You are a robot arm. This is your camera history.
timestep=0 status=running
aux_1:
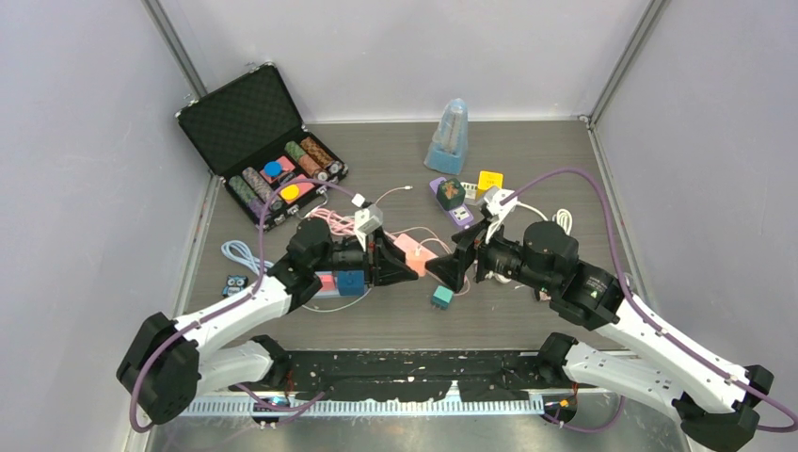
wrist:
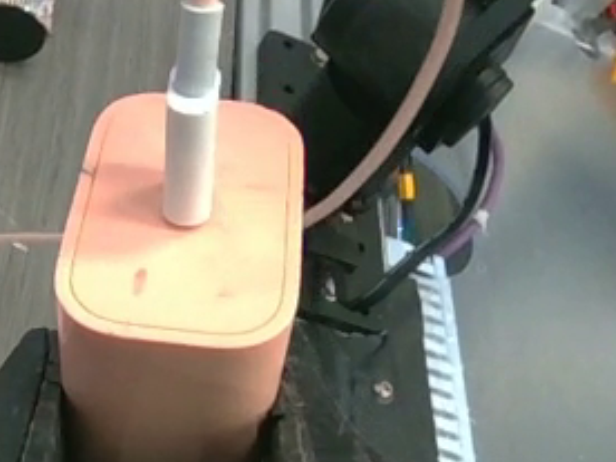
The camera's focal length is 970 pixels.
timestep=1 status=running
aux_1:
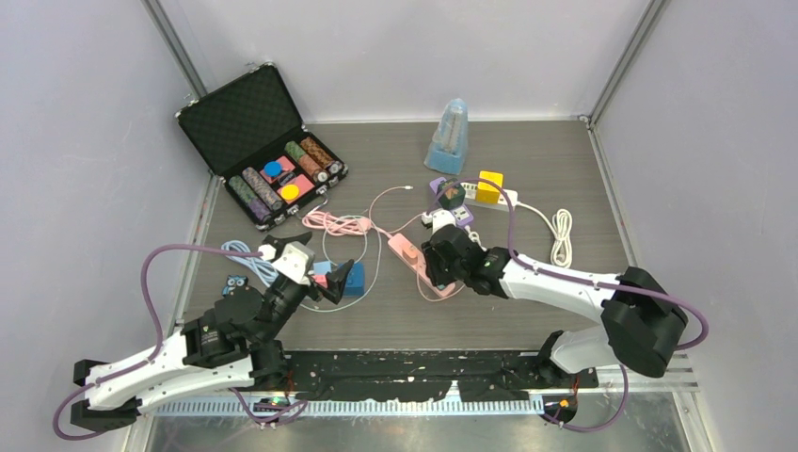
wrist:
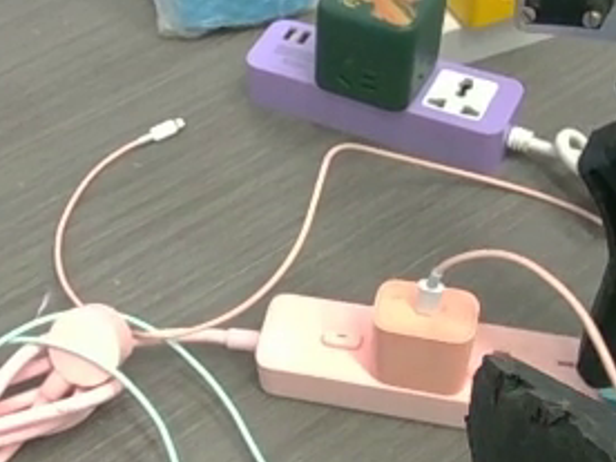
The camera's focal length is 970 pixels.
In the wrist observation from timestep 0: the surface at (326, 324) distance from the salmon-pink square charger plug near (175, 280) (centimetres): 37
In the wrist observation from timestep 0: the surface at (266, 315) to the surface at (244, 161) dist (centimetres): 2
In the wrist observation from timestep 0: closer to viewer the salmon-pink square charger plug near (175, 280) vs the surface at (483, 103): salmon-pink square charger plug near (175, 280)
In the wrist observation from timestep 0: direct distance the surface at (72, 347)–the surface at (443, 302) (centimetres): 43
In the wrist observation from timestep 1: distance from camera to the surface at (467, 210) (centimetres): 54
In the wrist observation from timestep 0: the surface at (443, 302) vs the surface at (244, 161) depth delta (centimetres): 41
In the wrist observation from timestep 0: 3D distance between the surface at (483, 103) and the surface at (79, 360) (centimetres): 35
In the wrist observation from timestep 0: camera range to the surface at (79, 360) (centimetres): 11
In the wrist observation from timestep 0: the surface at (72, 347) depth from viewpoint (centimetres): 11
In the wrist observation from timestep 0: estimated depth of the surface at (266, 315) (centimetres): 11
